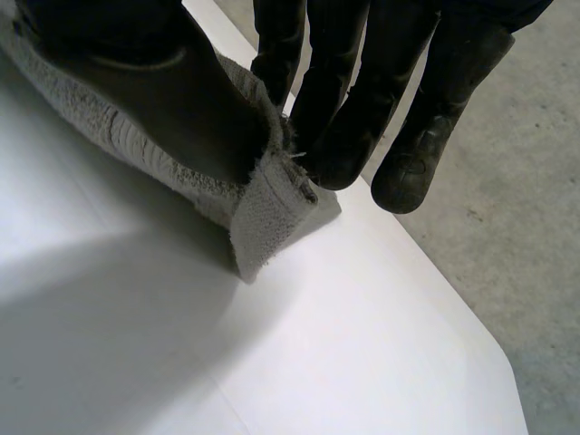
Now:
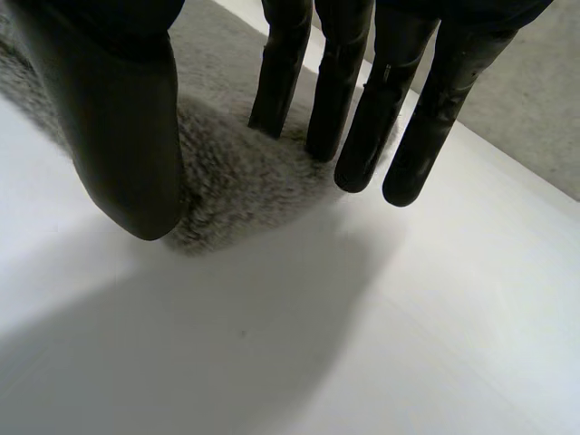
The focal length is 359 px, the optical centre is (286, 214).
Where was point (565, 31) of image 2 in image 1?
[476, 113]
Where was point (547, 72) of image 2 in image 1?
[458, 144]
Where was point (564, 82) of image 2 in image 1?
[469, 155]
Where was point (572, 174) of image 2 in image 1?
[464, 235]
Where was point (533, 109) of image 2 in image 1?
[443, 172]
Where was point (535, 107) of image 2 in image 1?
[445, 171]
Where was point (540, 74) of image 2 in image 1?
[453, 144]
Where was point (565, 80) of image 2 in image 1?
[470, 154]
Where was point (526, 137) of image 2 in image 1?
[434, 195]
